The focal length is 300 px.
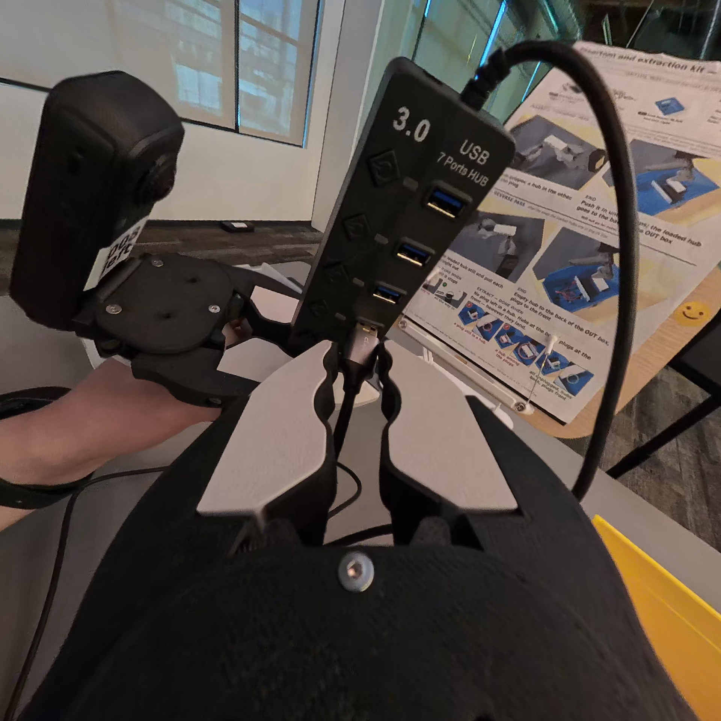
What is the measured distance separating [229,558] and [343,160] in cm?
359.8

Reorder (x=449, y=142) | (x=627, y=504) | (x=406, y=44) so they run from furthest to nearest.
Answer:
(x=406, y=44)
(x=627, y=504)
(x=449, y=142)

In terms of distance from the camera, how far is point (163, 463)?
1.134 ft

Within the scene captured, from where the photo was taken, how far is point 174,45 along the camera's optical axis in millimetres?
2027

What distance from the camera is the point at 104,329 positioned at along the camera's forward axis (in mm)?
133

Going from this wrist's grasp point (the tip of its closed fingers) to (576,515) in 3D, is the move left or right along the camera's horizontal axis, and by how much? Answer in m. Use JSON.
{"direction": "right", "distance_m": 0.046}

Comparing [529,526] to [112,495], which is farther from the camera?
[112,495]

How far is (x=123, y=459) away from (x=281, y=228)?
3.34 meters

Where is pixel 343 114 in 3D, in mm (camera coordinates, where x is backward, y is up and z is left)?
(-2860, 2324, 158)

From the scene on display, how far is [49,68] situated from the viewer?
1.72 m

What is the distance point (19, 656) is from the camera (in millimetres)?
217

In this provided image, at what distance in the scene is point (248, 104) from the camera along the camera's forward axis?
8.276 ft

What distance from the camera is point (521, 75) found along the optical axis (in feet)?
16.22

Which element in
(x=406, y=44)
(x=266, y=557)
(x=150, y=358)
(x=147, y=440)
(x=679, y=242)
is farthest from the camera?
(x=406, y=44)

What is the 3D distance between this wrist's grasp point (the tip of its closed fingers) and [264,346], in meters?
0.05

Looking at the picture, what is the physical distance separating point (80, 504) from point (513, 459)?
1.313 feet

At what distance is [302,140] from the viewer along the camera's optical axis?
3.01 metres

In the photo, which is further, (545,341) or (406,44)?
(406,44)

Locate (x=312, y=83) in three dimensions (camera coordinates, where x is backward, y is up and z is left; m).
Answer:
(-2.739, 2.508, 0.434)

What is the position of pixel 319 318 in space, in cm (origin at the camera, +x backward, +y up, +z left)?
(-15.1, 2.1, 2.1)

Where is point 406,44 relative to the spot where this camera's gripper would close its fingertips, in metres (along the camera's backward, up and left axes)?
(-3.091, 3.374, -0.498)

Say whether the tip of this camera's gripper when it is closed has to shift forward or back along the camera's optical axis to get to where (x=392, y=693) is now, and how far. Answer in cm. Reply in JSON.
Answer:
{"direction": "back", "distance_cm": 10.7}

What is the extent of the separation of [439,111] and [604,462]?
210.4 cm

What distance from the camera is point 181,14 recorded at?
1.97 metres

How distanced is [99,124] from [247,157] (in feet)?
10.69

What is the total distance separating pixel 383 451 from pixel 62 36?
9.727 feet

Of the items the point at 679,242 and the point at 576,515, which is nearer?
the point at 576,515
